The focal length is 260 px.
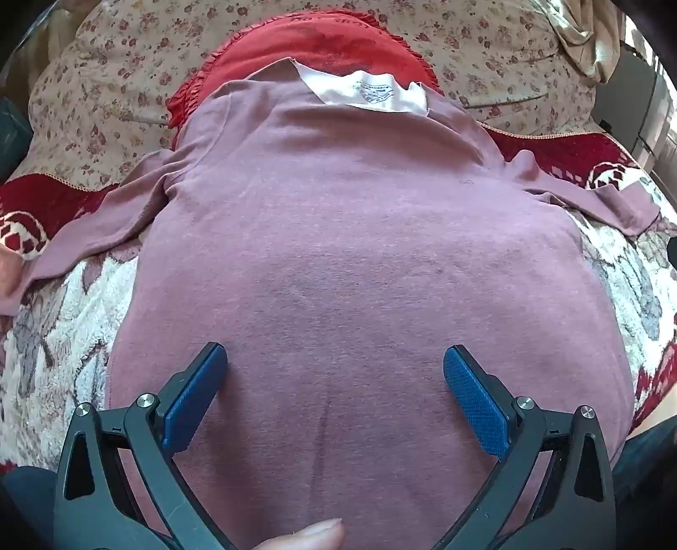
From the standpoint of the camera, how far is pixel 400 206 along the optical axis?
183 millimetres

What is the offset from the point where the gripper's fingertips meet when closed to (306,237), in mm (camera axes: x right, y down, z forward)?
(-18, -59, 24)

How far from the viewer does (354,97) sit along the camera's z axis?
0.220 m

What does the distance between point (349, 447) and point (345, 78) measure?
1.057 feet

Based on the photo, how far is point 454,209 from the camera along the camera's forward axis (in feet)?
0.611

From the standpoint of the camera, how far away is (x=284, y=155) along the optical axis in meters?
0.204

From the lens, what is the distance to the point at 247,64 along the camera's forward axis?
22.7cm

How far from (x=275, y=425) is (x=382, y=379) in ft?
0.171

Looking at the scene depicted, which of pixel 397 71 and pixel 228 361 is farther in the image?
pixel 397 71

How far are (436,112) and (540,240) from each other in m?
0.185

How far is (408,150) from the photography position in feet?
0.751

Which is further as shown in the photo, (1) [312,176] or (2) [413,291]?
(1) [312,176]

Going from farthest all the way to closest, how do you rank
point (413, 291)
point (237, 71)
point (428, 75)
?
point (428, 75)
point (237, 71)
point (413, 291)

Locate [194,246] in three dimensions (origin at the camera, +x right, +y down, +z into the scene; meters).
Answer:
(-0.084, -0.019, 0.138)

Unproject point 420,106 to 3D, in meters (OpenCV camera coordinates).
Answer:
(0.094, -0.190, 0.233)

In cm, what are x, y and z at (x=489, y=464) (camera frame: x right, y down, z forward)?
(7.6, 9.3, 8.7)

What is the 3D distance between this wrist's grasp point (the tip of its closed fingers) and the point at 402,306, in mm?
40

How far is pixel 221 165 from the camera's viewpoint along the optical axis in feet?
0.601

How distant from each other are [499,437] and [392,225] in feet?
0.457

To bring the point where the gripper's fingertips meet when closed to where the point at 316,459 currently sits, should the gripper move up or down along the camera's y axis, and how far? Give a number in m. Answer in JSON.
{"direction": "down", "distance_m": 0.042}

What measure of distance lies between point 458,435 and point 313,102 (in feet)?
0.934

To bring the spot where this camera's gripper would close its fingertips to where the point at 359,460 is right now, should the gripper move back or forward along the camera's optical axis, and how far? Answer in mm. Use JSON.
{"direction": "back", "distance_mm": 39}

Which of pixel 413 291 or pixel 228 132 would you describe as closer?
pixel 413 291

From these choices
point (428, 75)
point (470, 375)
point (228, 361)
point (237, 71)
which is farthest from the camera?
point (428, 75)

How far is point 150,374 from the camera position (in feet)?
0.306

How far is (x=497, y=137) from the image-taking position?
31.4cm

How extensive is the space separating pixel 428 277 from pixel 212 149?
202 mm
